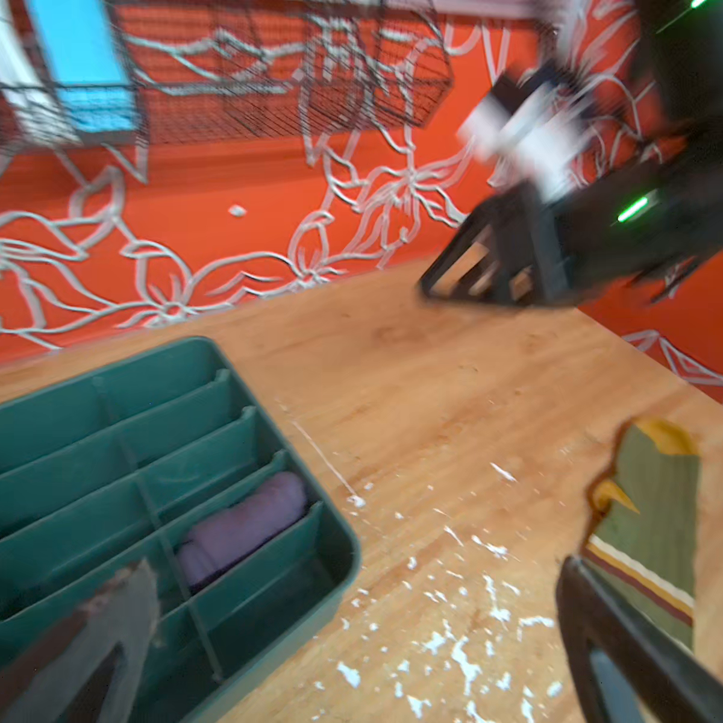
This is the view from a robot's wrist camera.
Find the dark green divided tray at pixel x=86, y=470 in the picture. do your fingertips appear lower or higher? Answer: The fingertips are lower in the picture.
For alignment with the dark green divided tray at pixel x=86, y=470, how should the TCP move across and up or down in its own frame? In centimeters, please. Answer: To line the gripper up with the dark green divided tray at pixel x=86, y=470 in its own frame, it should move 25.0cm to the left and 18.4cm down.
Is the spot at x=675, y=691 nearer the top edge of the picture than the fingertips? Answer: No.
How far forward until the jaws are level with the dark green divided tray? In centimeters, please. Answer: About 23.9cm.
